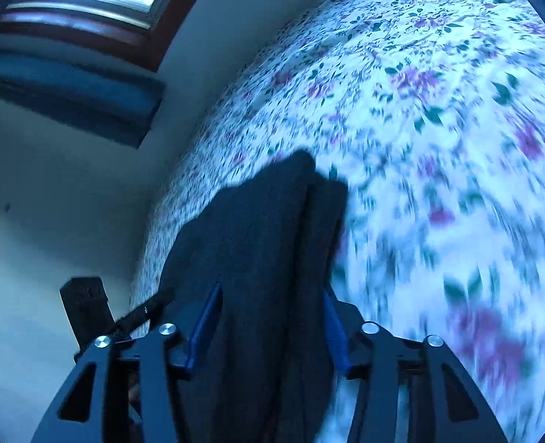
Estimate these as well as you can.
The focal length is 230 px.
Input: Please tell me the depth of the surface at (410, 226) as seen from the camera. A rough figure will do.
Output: 0.09 meters
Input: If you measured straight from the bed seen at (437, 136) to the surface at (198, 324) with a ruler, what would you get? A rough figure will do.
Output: 0.15 meters
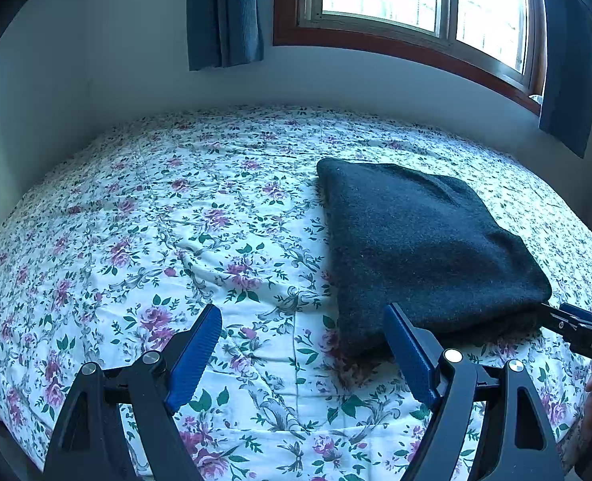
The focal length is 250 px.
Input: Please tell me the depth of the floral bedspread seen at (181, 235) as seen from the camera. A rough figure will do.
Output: 0.25 meters
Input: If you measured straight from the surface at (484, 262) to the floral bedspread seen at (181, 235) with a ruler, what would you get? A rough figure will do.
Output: 0.32 meters
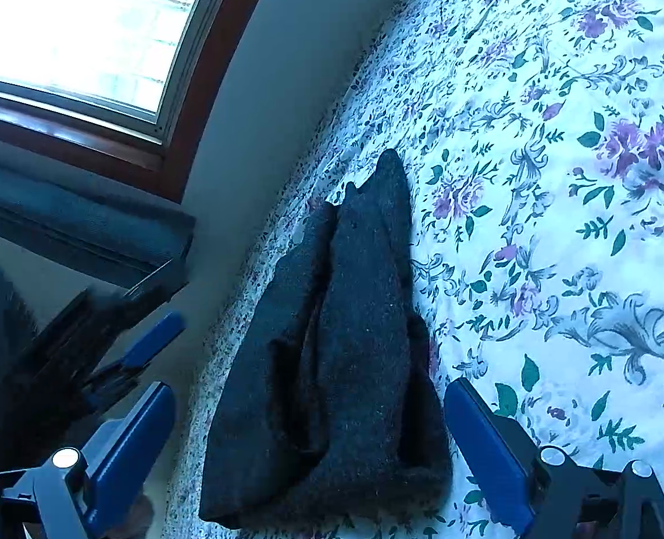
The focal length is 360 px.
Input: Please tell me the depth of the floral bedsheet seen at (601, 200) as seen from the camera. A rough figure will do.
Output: 0.11 meters
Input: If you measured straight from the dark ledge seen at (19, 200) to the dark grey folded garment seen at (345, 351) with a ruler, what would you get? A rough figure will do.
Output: 0.98 meters
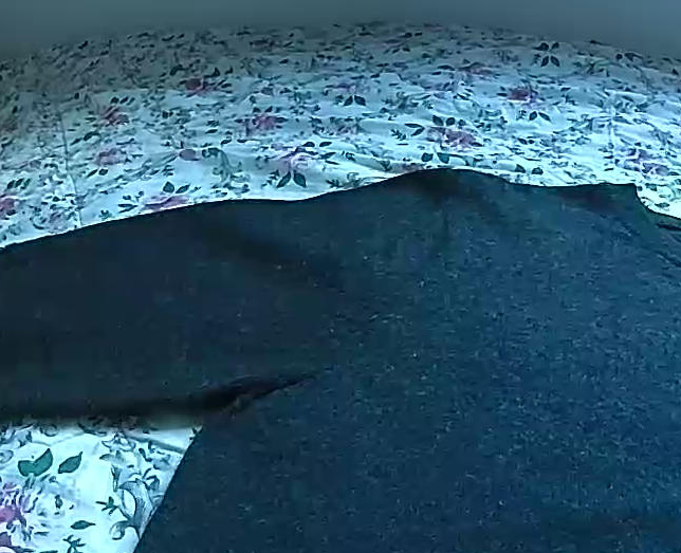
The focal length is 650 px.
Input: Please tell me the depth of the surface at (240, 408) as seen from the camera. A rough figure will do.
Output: 0.26 meters
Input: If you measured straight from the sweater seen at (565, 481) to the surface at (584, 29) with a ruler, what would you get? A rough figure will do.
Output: 0.64 meters
